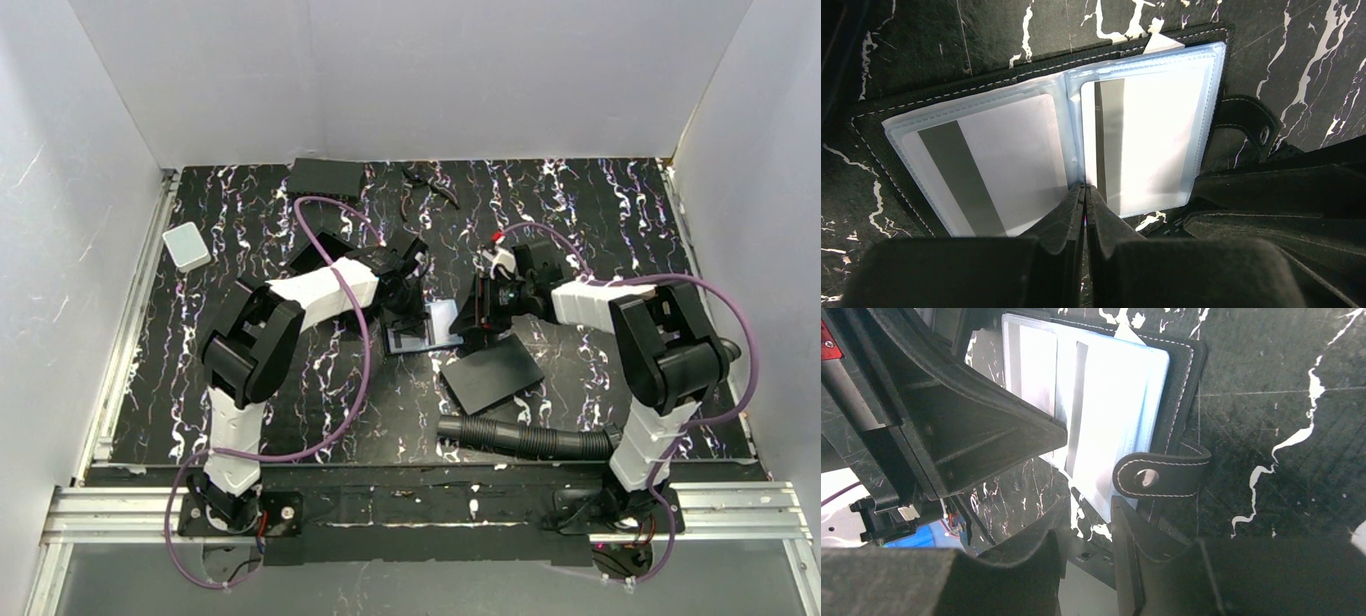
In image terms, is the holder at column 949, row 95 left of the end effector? Yes
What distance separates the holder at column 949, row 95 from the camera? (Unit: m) 0.101 m
